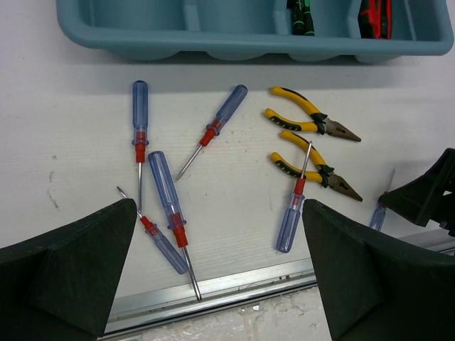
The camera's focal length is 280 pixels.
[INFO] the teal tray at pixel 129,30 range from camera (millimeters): 266
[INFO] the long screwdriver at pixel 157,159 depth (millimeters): 332
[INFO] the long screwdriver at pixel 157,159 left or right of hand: left
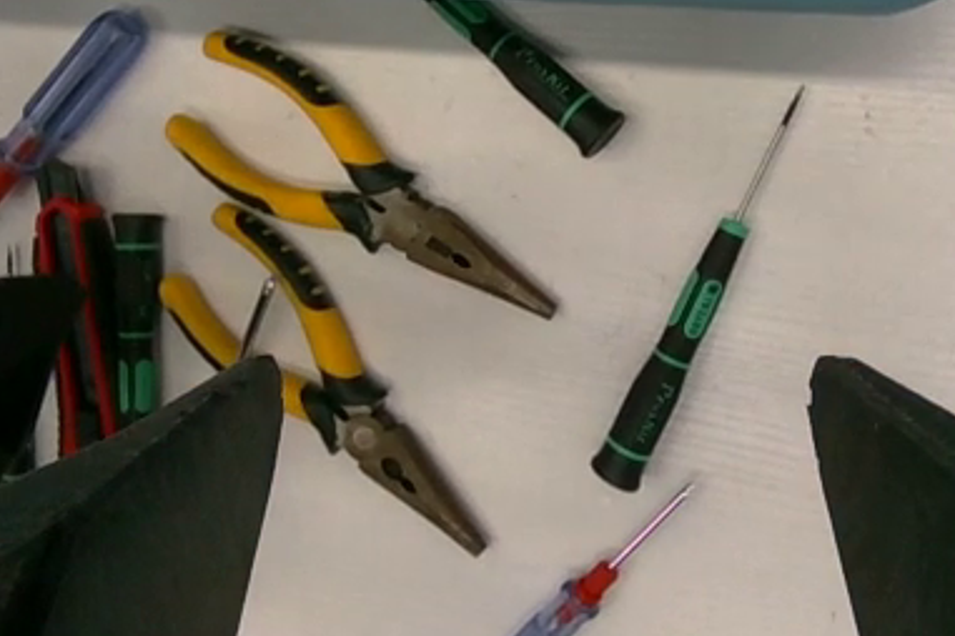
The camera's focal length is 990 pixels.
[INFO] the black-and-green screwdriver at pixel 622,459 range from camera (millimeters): 330
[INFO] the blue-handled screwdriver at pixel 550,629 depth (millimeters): 350
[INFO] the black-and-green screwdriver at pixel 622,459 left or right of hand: right
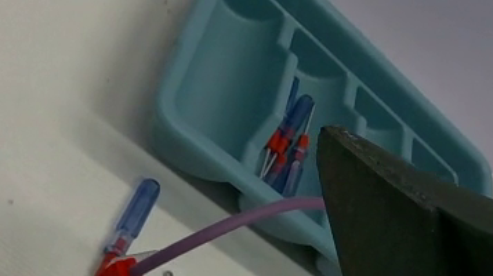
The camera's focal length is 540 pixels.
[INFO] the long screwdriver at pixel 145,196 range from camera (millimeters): 482
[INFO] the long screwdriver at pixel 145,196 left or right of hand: left
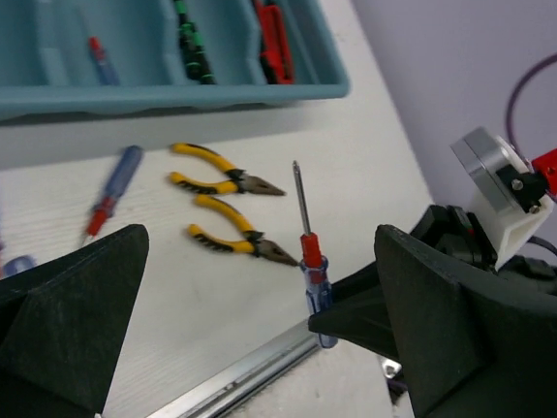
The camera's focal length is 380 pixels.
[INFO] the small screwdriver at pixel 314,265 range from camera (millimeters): 249
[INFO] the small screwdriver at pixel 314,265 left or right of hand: right
